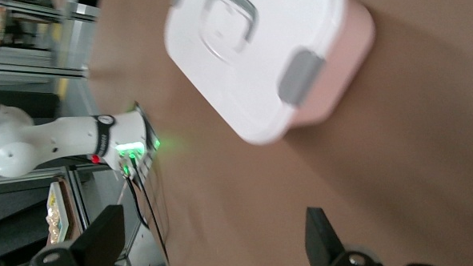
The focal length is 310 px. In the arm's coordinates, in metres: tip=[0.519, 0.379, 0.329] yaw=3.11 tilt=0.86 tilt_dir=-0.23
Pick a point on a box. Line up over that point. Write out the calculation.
Box: pixel (252, 28)
Going straight down, the gripper lands at: (427, 152)
Offset right in the image ≈ -0.157 m
Offset up in the image ≈ 0.164 m
Image right, in the arm's axes = (cos(yaw), sin(yaw)) = (cos(3.11), sin(3.11)) = (-1.000, 0.032)
Image up, in the arm's axes = (-sin(yaw), cos(yaw)) = (-0.032, -1.000)
Move = offset right × image right + offset up × image up = -0.157 × (-1.000, 0.032) + 0.164 × (-0.032, -1.000) = (0.152, -0.169) m
Target = tip + move = (0.519, 0.379) + (0.152, -0.169) = (0.671, 0.210) m
Distance to move = √(0.152² + (-0.169)²) = 0.227 m
Lined up before the move (within 0.02 m)? 0.227 ≥ 0.02, so no
